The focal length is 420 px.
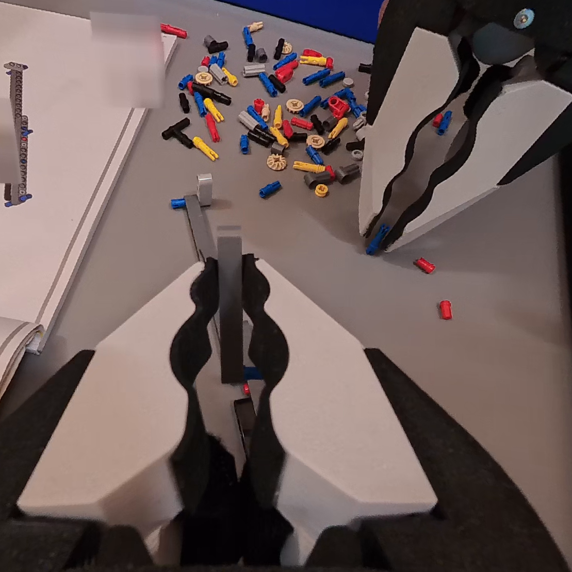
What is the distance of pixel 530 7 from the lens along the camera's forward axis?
0.16m

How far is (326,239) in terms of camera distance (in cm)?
25.8

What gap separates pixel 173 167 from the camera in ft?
0.87

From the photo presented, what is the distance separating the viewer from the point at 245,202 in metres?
0.26

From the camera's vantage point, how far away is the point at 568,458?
0.21 meters

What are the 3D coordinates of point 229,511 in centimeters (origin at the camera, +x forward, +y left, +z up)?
(16.8, 2.6, -9.5)

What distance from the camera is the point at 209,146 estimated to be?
0.28m

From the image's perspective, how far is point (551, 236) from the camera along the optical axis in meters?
0.29

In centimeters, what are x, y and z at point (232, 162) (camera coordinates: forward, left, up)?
(27.7, 3.9, 8.1)

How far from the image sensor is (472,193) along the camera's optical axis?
0.21 metres

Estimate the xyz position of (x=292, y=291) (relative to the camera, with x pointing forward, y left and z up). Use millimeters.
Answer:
(118, 0, -2)

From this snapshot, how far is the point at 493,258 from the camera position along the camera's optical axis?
275 mm
